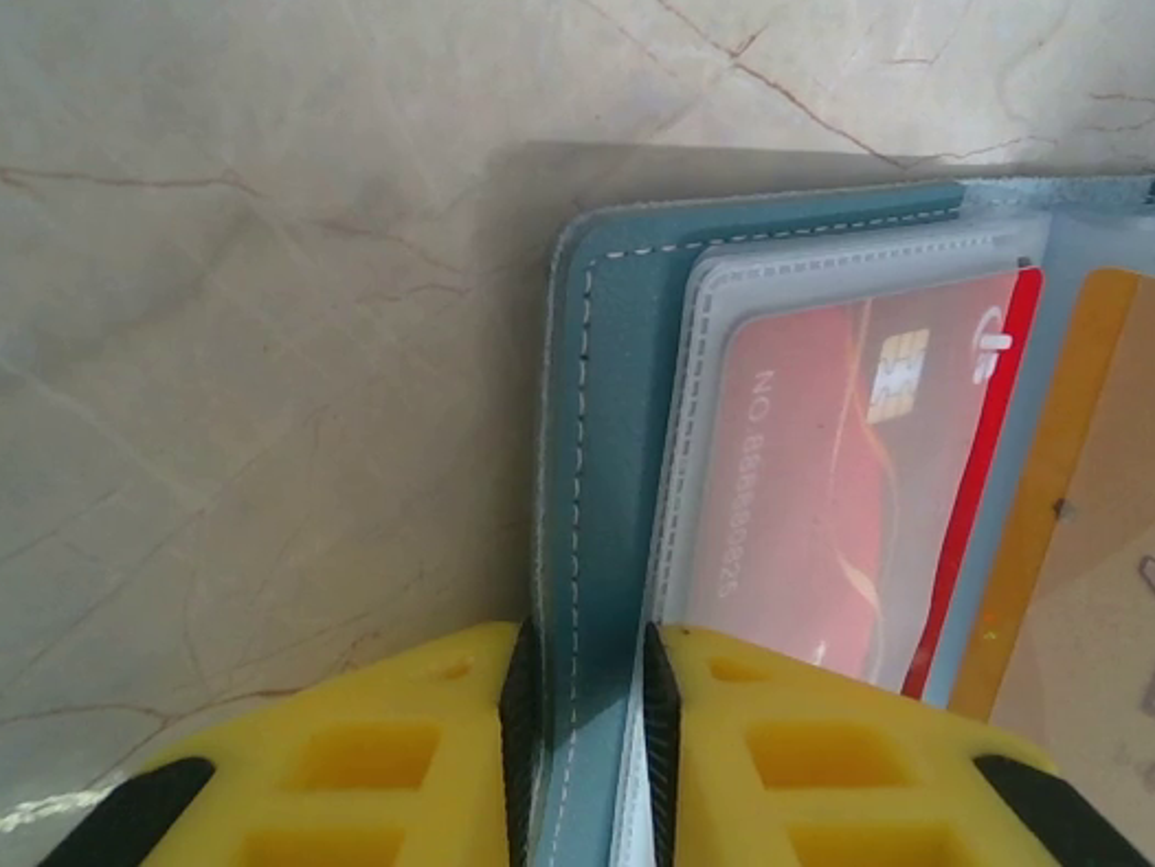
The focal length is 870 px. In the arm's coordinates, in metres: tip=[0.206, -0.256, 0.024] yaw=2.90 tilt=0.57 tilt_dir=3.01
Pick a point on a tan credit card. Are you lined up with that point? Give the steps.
Tan credit card: pixel (1151, 674)
Spot straight below the gripper: (592, 669)
Error right in the image ≈ 0.070 m
Error up in the image ≈ -0.015 m
Image right, in the arm's axes = (cos(yaw), sin(yaw)) = (cos(2.90), sin(2.90)) = (-0.971, 0.239)
Image up, in the arm's axes = (-sin(yaw), cos(yaw)) = (-0.239, -0.971)
Move = error right × image right + error up × image up = 0.070 × (-0.971, 0.239) + (-0.015) × (-0.239, -0.971) = (-0.064, 0.031) m
Goal = tip + move = (0.206, -0.256) + (-0.064, 0.031) = (0.142, -0.225) m
Length of the move = √((-0.064)² + 0.031²) = 0.071 m
Lined up (within 0.02 m)? 0.071 ≥ 0.02, so no
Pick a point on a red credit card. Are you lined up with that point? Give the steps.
Red credit card: pixel (848, 415)
Spot straight below the gripper: (592, 669)
Error right in the image ≈ 0.032 m
Error up in the image ≈ 0.023 m
Image right, in the arm's axes = (cos(yaw), sin(yaw)) = (cos(2.90), sin(2.90)) = (-0.971, 0.239)
Image up, in the arm's axes = (-sin(yaw), cos(yaw)) = (-0.239, -0.971)
Move = error right × image right + error up × image up = 0.032 × (-0.971, 0.239) + 0.023 × (-0.239, -0.971) = (-0.037, -0.015) m
Goal = tip + move = (0.206, -0.256) + (-0.037, -0.015) = (0.169, -0.271) m
Length of the move = √((-0.037)² + (-0.015)²) = 0.040 m
Lined up (within 0.02 m)? 0.040 ≥ 0.02, so no
